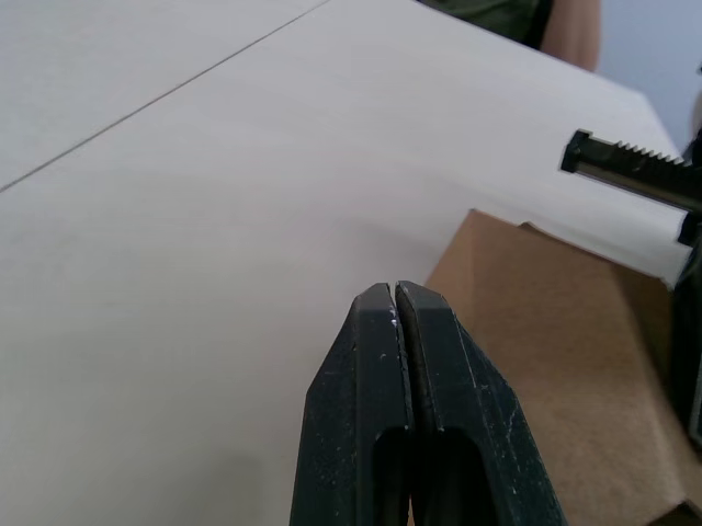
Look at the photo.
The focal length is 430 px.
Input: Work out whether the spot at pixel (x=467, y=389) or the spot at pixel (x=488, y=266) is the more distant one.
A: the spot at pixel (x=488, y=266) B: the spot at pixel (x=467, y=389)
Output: A
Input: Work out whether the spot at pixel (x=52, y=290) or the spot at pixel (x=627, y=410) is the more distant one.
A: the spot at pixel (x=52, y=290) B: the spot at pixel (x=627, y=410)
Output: A
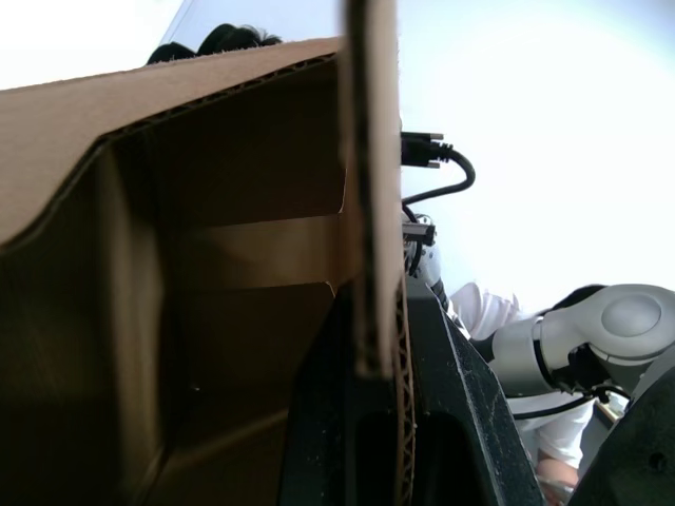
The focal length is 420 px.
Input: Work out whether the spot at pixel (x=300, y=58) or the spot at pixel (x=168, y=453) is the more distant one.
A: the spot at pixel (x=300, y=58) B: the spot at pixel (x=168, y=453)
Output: B
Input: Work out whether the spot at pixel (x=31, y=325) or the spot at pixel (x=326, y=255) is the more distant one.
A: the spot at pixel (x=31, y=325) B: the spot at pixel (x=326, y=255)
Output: B
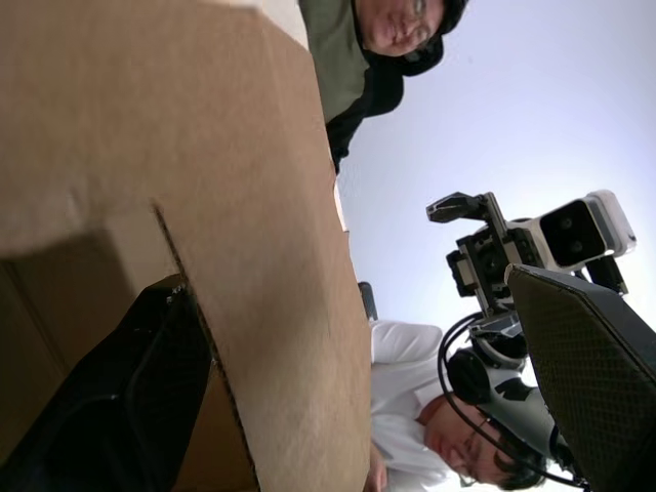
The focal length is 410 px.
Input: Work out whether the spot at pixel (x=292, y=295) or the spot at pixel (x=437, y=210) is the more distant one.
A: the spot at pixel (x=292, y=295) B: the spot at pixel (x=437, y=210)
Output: B
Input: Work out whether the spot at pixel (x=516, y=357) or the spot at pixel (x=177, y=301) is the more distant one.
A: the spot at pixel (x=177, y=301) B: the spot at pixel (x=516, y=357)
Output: B
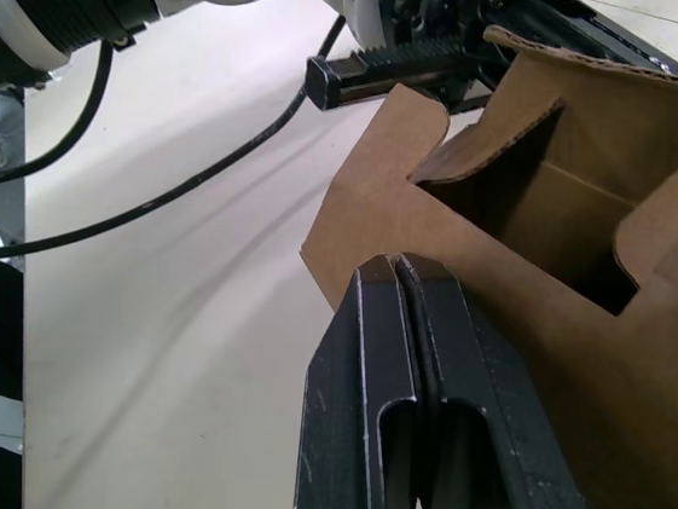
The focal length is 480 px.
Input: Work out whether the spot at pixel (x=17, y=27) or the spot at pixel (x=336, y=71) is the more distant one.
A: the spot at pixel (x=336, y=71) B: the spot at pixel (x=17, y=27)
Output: B
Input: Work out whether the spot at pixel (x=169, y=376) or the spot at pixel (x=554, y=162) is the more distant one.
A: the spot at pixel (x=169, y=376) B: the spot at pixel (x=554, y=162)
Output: A
